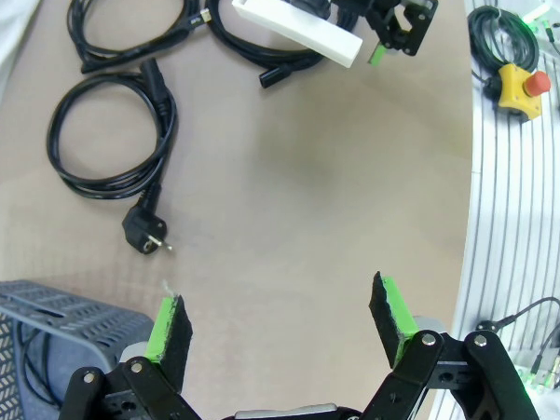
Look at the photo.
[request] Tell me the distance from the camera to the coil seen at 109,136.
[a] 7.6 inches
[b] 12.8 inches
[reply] b
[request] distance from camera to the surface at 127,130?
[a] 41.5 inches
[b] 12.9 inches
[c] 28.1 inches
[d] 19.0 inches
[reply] b
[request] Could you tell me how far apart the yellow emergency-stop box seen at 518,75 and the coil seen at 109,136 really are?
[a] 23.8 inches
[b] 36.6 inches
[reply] a
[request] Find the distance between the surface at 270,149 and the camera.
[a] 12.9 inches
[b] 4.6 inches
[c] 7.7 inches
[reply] a
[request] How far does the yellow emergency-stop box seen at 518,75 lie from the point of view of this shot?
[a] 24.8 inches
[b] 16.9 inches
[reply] b
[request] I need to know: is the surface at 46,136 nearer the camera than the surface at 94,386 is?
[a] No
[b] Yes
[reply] a
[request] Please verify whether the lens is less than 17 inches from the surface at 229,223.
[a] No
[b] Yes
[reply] b
